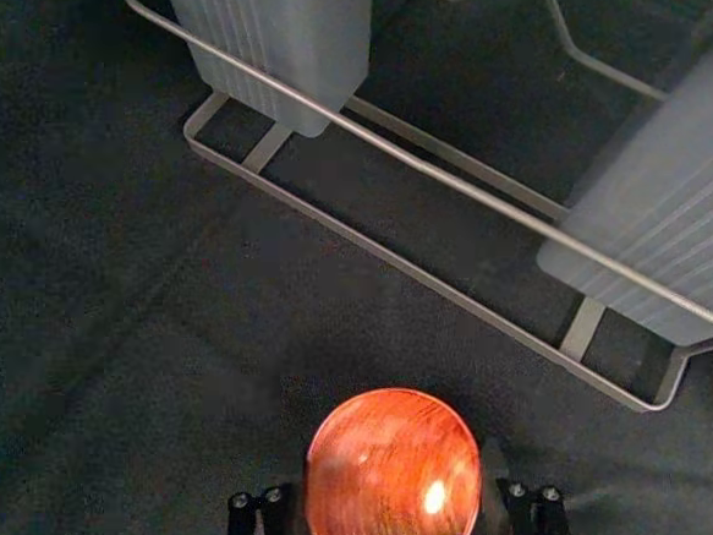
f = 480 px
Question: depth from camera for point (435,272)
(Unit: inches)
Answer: In camera coordinates, point (435,272) has a depth of 8.6 inches.

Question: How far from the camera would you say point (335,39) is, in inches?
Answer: The distance between the lens and point (335,39) is 6.0 inches.

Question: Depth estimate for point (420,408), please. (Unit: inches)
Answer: The camera is separated from point (420,408) by 6.8 inches.

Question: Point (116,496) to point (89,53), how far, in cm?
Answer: The 3D distance between point (116,496) and point (89,53) comes to 21.8 centimeters.

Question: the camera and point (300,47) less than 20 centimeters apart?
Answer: yes

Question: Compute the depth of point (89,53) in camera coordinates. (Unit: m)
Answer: The depth of point (89,53) is 0.253 meters.

